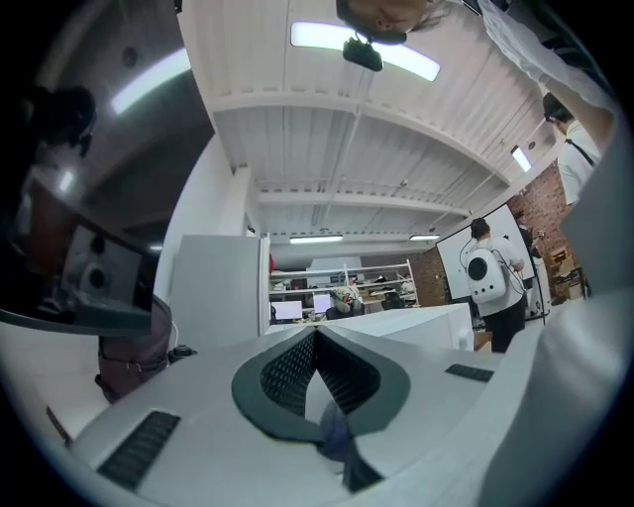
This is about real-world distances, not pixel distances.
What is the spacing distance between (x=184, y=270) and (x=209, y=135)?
69.6 centimetres

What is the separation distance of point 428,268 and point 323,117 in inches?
208.08

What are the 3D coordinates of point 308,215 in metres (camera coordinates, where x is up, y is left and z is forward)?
(0.785, 0.149, 3.172)

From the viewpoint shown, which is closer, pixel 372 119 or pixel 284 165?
pixel 372 119

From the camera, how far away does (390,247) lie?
4.425 metres

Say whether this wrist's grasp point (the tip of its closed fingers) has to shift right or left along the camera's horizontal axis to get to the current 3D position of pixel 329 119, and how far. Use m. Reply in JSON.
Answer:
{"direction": "right", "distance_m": 0.153}

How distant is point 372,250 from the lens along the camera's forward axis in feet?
14.190

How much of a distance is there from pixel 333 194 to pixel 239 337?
2240 mm

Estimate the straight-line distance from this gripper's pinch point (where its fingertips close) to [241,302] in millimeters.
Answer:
765

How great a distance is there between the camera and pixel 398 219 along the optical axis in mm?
3616

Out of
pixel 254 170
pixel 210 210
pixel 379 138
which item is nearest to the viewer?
pixel 210 210

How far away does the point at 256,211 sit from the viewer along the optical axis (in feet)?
7.120

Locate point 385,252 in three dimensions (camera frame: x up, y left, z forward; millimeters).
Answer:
(-18, -2191, 4379)

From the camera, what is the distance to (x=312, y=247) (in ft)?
13.630

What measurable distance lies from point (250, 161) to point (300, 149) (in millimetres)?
720

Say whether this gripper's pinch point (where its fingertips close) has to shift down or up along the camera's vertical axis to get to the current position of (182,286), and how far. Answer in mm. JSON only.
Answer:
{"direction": "down", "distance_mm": 140}

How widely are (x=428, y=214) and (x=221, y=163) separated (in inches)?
182.41

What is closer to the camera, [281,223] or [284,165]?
[284,165]

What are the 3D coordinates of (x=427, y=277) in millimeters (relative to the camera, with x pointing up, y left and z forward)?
(-904, -3834, 4363)

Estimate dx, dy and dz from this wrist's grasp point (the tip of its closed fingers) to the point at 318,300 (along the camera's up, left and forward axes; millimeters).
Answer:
(-961, -55, 2868)

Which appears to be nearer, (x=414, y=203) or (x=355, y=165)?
(x=355, y=165)

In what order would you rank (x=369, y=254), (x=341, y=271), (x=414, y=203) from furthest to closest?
(x=369, y=254)
(x=341, y=271)
(x=414, y=203)

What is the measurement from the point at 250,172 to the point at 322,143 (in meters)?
1.039

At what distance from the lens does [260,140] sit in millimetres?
1521

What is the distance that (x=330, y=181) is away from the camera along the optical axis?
7.680 feet

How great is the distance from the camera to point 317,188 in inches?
96.78

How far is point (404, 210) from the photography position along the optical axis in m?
3.250
